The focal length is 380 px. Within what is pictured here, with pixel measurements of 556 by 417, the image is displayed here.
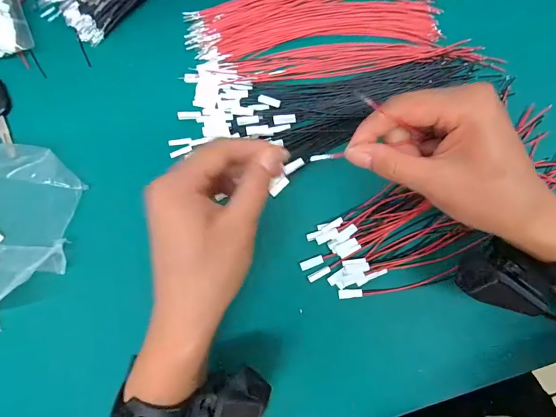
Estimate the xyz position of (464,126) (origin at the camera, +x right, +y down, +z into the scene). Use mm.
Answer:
(101, -45, 195)

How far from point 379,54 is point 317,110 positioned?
0.268 feet

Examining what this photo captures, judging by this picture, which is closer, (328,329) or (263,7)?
(328,329)

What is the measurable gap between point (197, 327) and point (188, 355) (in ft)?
0.054

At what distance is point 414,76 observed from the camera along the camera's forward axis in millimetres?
334

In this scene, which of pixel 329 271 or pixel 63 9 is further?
pixel 63 9

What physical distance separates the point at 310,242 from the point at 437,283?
0.110 m

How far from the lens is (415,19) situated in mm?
344

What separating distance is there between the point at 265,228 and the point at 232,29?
195 mm

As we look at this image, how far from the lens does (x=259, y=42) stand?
36.1 cm

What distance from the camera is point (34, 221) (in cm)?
34.8

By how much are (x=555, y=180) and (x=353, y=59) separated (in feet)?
0.689

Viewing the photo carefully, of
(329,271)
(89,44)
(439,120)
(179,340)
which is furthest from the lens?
(89,44)

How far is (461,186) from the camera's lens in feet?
0.675

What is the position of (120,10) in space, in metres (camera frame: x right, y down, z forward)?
(-0.147, -0.188, 0.368)

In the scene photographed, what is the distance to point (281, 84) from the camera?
350mm

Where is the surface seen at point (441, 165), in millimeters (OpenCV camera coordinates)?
(94, -25, 207)

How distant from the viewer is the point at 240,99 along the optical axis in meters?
0.345

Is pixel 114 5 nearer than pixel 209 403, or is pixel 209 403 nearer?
pixel 209 403

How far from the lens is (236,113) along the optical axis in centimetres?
34.2

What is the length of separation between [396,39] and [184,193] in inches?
10.05

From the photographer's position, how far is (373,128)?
23.0 cm

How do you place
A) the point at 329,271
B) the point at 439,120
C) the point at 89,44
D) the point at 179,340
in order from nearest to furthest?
1. the point at 439,120
2. the point at 179,340
3. the point at 329,271
4. the point at 89,44
